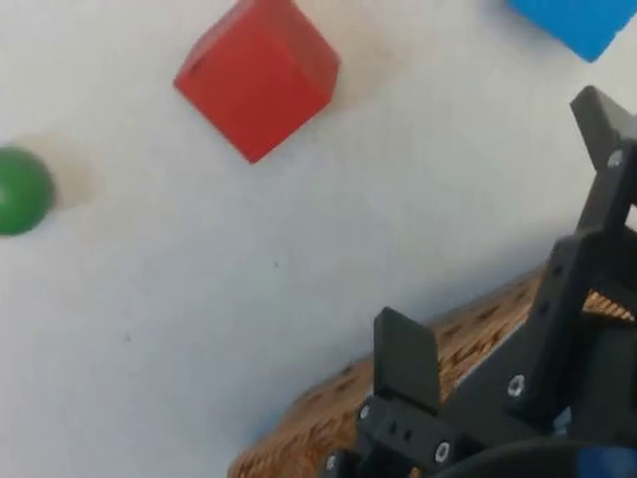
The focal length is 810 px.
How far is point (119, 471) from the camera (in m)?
0.588
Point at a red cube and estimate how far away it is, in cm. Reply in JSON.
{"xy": [258, 74], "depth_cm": 34.5}
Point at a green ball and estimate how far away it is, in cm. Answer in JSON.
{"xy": [8, 191], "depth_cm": 40.1}
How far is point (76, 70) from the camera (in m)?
0.398
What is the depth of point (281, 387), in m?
0.530
